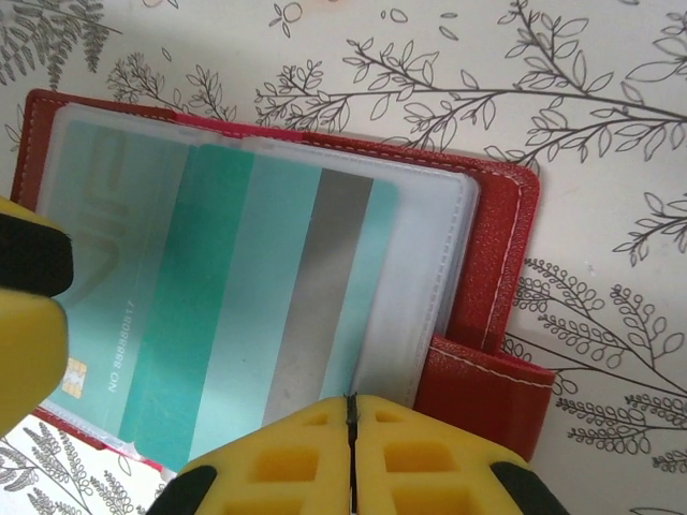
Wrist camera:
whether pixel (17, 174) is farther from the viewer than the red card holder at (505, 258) Yes
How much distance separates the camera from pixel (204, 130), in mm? About 113 millimetres
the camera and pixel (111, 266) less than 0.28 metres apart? Yes
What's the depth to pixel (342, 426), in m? About 0.075 metres
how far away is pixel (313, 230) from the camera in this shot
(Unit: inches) About 3.8 inches
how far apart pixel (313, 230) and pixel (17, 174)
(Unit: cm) About 11.0 centimetres
